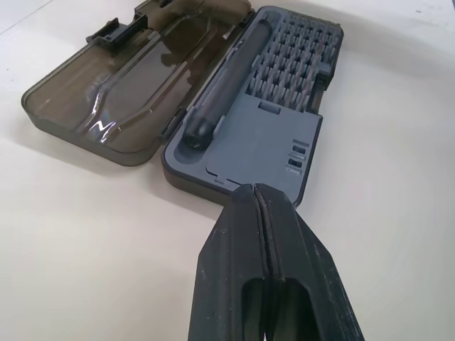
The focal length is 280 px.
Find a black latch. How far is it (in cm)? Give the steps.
Position in the image: (116, 33)
Edges: (111, 20), (125, 41)
Span in the image = √((125 − 111)² + (41 − 20)²) = 25 px
Actual span ≈ 1.9 cm
Distance from the camera = focal length × actual span / span in the image = 280 × 1.9 / 25 = 21.3 cm
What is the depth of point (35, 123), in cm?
16.3
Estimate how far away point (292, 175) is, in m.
0.155
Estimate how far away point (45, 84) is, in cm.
17.7
